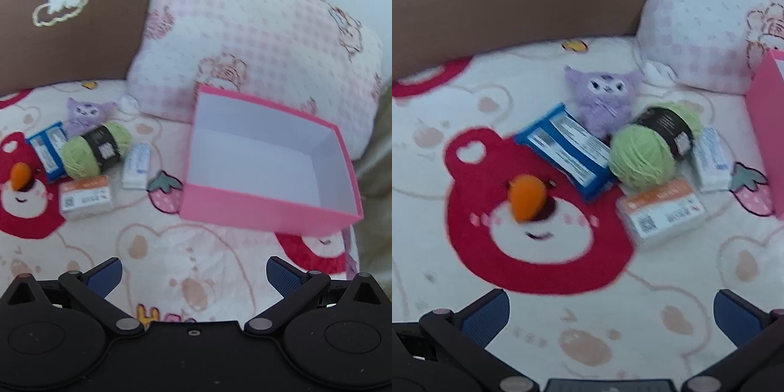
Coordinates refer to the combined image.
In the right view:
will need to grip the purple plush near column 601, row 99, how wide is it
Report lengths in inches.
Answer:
That'd be about 3.3 inches.
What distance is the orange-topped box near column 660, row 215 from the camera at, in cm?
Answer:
The orange-topped box near column 660, row 215 sits about 33.9 centimeters away.
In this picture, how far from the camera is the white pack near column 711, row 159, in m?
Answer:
It's 0.380 meters away.
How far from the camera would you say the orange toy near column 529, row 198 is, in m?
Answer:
It's about 0.342 meters away.
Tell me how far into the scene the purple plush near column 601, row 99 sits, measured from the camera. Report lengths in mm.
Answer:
386 millimeters from the camera.
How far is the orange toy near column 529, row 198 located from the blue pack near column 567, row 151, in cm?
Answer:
7.5 centimeters or so.
